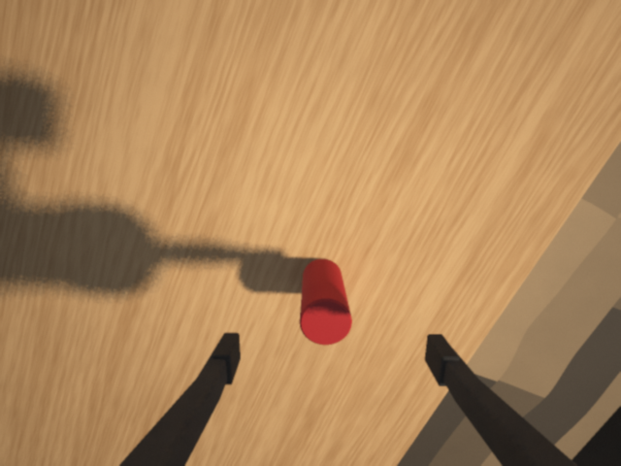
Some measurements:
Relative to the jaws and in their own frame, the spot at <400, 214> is 2 in right, 1 in up and 4 in forward.
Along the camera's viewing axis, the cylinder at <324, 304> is 6 in out.
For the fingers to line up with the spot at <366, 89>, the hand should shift 1 in right.
